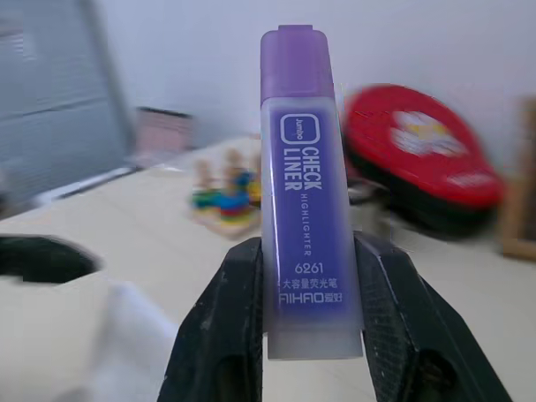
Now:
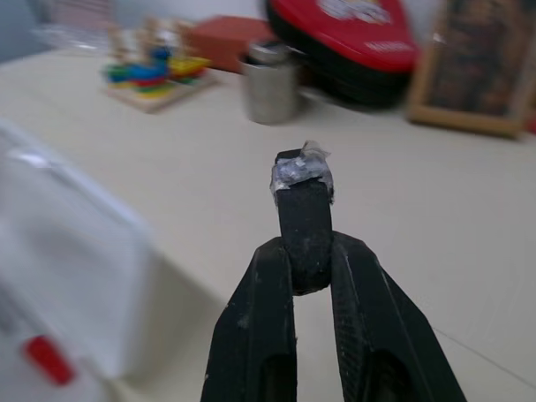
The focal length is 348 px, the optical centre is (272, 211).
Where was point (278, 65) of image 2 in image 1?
[363, 203]
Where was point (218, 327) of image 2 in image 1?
on the gripper
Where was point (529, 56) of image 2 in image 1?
out of view
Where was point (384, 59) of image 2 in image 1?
[469, 194]
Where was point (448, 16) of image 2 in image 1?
[534, 153]
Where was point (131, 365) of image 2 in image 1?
out of view
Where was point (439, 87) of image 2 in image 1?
[532, 220]
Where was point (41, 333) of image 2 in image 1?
out of view
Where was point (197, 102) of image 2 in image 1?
hidden
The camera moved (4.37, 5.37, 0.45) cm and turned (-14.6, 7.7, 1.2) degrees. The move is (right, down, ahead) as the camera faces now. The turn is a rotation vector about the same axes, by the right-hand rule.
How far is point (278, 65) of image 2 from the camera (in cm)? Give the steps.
In image 1: (363, 203)
Lens distortion: small
Without the rotation = (363, 203) rotated by (14.6, -7.7, -1.2) degrees = (316, 112)
Parallax in y = 112 - 65 = 47 px
Pixels from centre = 112 - 211 = -99 px
Depth = (focal length * move down - pixels from centre * move ahead) / parallax = (348 * 5.37 - (-99) * 0.45) / 47 = (1868.76 - (-44.55)) / 47 = 1913.31 / 47 = 40.7 cm
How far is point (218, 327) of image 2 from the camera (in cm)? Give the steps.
In image 1: it moves with the camera, so can't triangulate
Depth by eye ~ 6.6 cm
